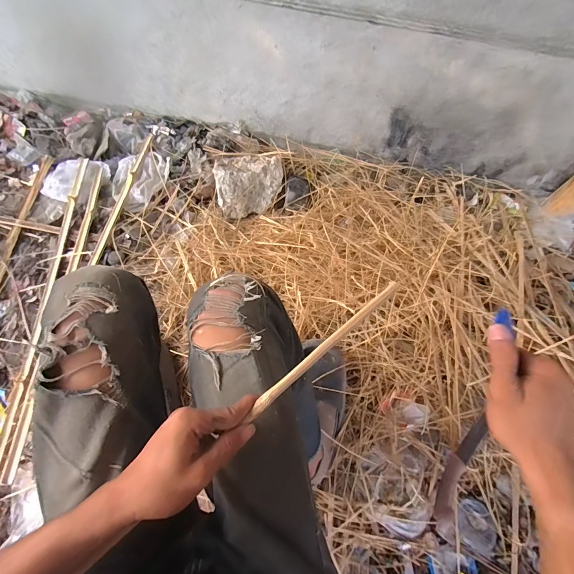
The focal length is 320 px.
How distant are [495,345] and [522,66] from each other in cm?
92.7

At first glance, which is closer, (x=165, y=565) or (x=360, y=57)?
(x=165, y=565)

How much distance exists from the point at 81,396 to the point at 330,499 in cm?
57.9

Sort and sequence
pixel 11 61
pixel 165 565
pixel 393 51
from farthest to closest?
pixel 11 61 → pixel 393 51 → pixel 165 565

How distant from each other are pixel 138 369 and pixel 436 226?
96.4 cm

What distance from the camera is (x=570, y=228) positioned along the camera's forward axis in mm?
1090

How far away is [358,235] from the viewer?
3.226ft

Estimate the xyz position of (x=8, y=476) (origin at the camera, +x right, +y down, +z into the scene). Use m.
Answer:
(-0.571, 0.387, 0.663)

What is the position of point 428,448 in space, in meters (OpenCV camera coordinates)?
(0.323, 0.369, 0.742)

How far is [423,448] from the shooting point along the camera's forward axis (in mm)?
740

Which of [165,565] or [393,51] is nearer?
[165,565]

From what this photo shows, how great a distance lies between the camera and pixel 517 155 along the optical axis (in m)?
1.024

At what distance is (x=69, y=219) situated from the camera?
97.3cm

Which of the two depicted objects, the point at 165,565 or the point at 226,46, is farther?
the point at 226,46

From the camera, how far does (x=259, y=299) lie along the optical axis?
41.6 cm

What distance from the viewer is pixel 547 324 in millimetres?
868

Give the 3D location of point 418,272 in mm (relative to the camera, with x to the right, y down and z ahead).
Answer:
(372, -40, 914)

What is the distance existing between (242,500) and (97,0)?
1.271 metres

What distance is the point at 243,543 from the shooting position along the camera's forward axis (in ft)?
1.216

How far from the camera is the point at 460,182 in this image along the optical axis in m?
1.099

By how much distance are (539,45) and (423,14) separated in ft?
1.010

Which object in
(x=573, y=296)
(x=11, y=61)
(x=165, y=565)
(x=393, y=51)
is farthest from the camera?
(x=11, y=61)

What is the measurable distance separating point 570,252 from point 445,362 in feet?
2.200
